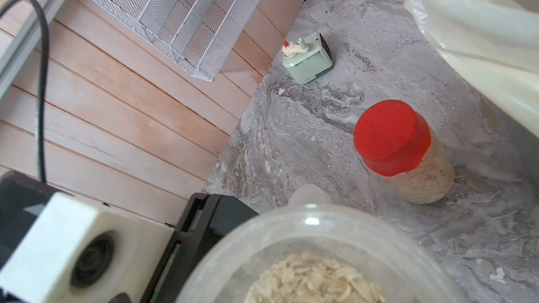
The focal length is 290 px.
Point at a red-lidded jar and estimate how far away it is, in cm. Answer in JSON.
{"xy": [399, 150], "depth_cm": 27.3}
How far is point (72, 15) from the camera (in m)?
0.568
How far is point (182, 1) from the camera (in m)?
0.610
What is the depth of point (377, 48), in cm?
52.7
